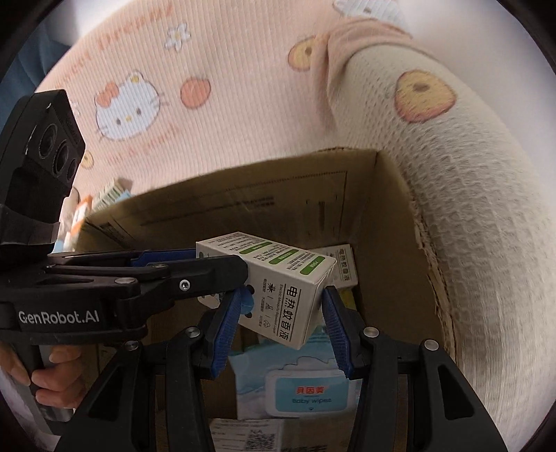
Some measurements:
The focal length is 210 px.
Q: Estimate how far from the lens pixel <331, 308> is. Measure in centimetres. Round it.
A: From the lens, pixel <331, 308> is about 10 cm away.
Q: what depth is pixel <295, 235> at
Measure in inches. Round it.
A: Pixel <295, 235> lies at roughly 8 in from the camera.
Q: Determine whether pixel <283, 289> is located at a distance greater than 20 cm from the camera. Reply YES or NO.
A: NO
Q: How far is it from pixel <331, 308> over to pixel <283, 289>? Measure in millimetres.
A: Taking depth into account, pixel <331, 308> and pixel <283, 289> are 28 mm apart.
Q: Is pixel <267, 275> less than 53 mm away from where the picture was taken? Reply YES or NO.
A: NO
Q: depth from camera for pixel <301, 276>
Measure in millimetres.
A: In camera coordinates, pixel <301, 276> has a depth of 108 mm.
